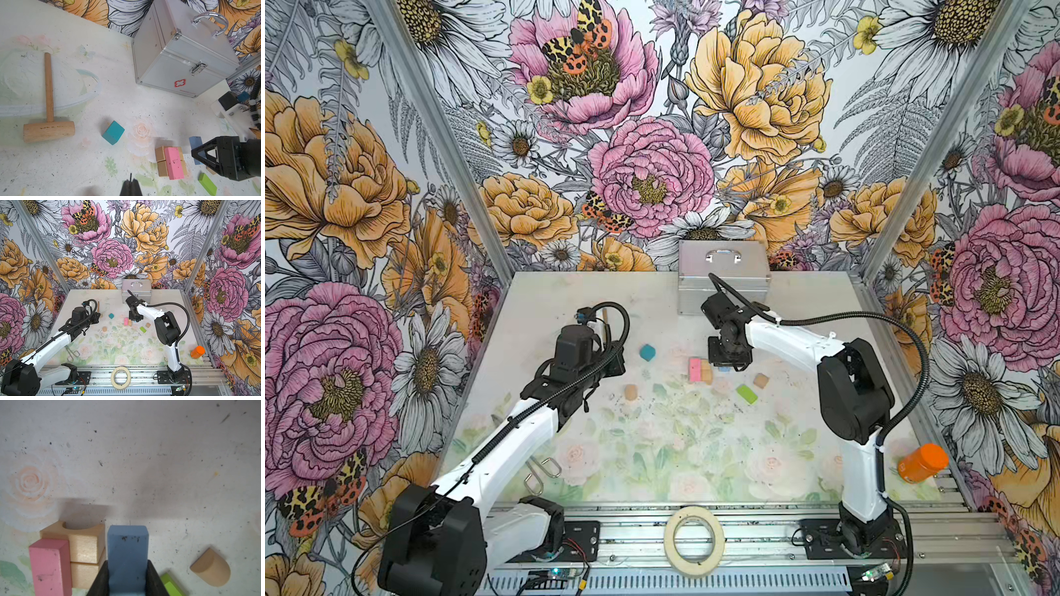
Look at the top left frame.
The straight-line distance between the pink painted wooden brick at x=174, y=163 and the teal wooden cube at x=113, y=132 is 141 millimeters.
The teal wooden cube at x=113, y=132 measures 40 millimeters across.
